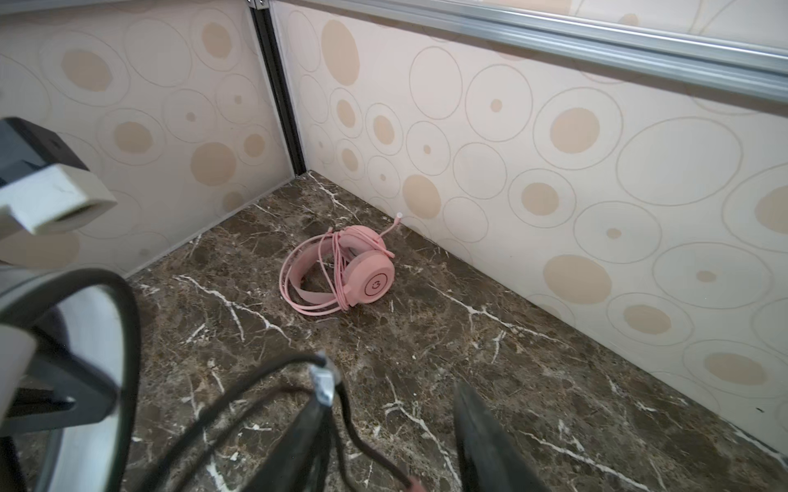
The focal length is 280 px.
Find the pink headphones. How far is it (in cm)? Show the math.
Pixel: (357, 247)
Opposite edges: (336, 232), (352, 305)
Size in pixels = sqrt((352 - 336)^2 + (305 - 232)^2) = 75 px
True size: about 15.0 cm
Depth = focal length * true size / size in pixels = 280 * 15.0 / 75 = 56.0 cm
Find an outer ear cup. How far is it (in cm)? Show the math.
Pixel: (370, 269)
Opposite edges: (344, 284), (394, 269)
Size in pixels = sqrt((394 - 344)^2 + (284 - 269)^2) = 52 px
True size: about 9.8 cm
Depth = focal length * true size / size in pixels = 280 * 9.8 / 52 = 52.8 cm
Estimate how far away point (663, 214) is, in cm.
35.8
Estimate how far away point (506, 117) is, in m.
0.42
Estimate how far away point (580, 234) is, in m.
0.44
